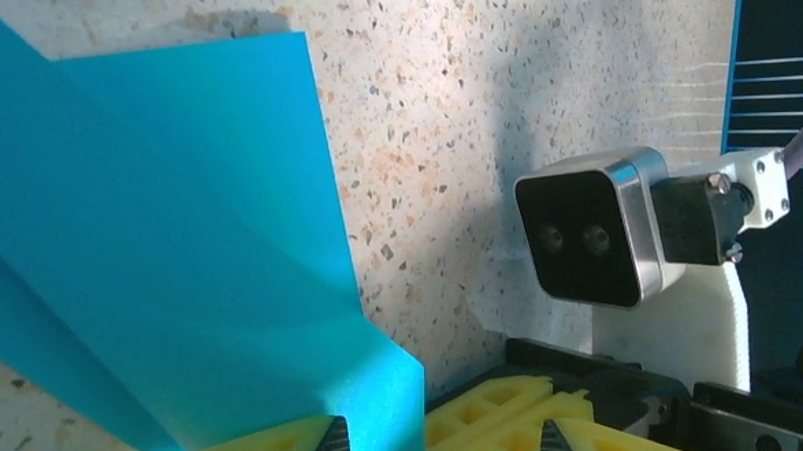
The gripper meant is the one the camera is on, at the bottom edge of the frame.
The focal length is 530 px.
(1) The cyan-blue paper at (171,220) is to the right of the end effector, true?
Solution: No.
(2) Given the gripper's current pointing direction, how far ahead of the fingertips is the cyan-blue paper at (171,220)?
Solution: 1.2 cm.
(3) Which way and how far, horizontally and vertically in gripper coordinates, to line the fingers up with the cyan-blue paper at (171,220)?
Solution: 4.6 cm left, then 3.7 cm up.
